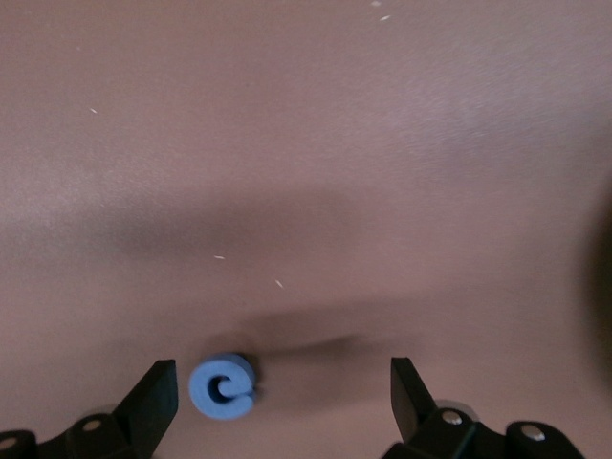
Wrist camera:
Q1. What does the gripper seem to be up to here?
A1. Perhaps reaching for a small curled object

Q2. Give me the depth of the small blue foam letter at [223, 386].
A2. about 7.1 inches

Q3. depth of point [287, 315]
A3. about 7.1 inches

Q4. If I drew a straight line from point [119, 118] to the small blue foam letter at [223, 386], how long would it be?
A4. about 5.4 inches

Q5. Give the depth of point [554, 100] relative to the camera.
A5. about 6.5 inches

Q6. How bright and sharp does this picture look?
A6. Dim and slightly soft

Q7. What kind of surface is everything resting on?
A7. It is a plain, smooth, pinkish-brown surface with a few tiny pale specks.

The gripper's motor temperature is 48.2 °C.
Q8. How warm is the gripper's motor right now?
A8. 48.2 °C

